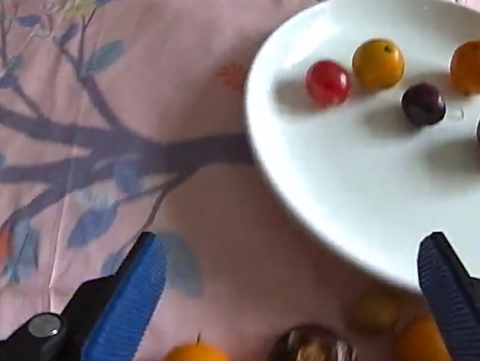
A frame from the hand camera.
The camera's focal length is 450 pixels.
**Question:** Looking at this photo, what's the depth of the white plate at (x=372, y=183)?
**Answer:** Approximately 0.256 meters.

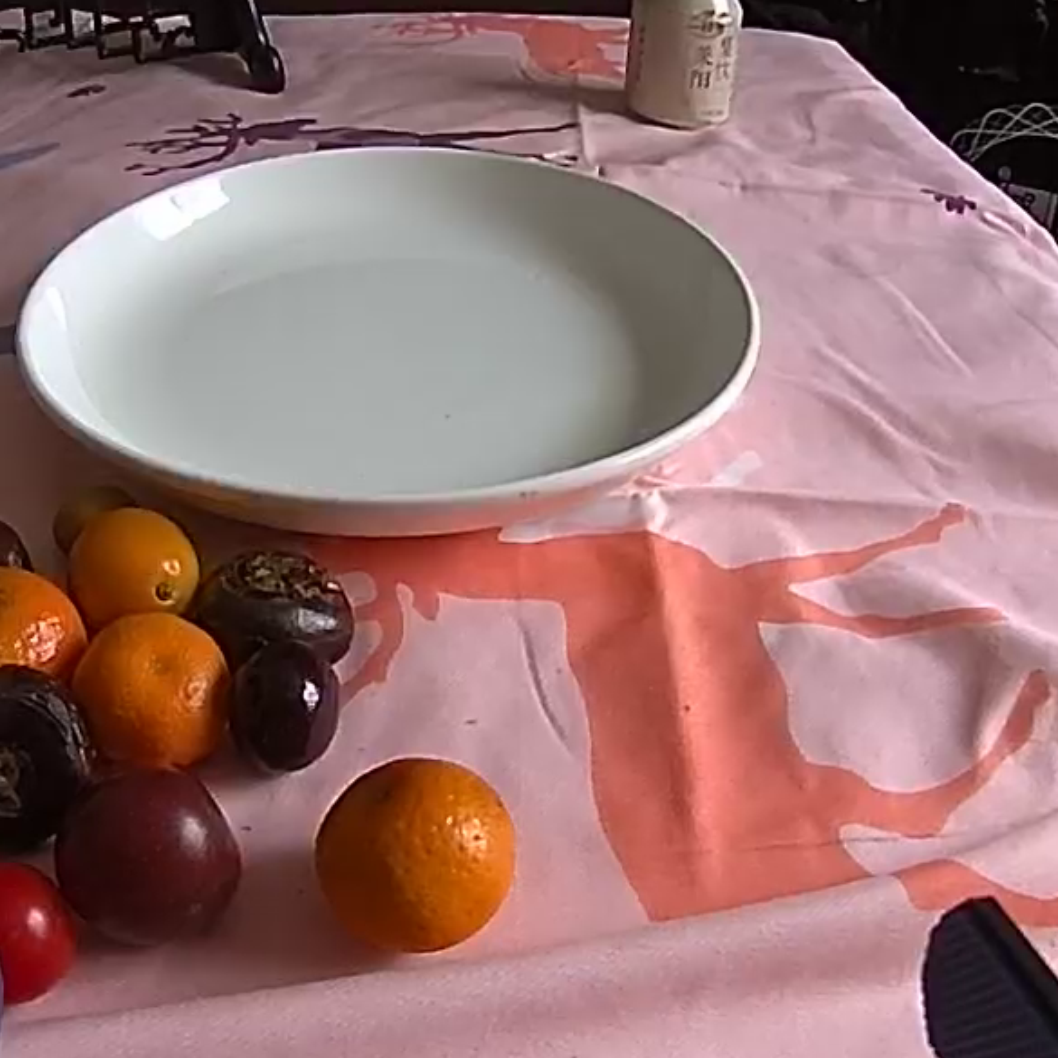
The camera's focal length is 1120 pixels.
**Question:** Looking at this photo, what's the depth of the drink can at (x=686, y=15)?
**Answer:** Approximately 0.555 meters.

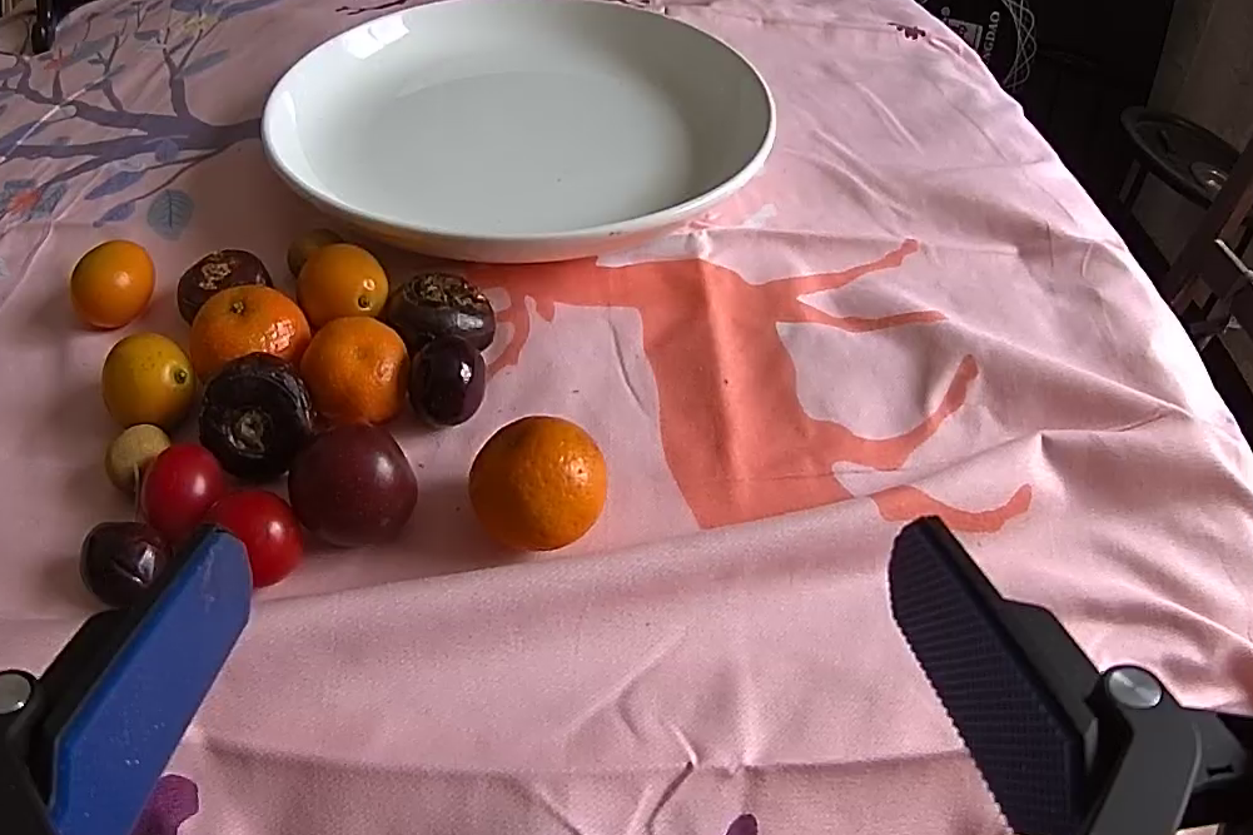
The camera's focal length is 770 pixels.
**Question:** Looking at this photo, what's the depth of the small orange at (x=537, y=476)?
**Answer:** Approximately 0.209 meters.

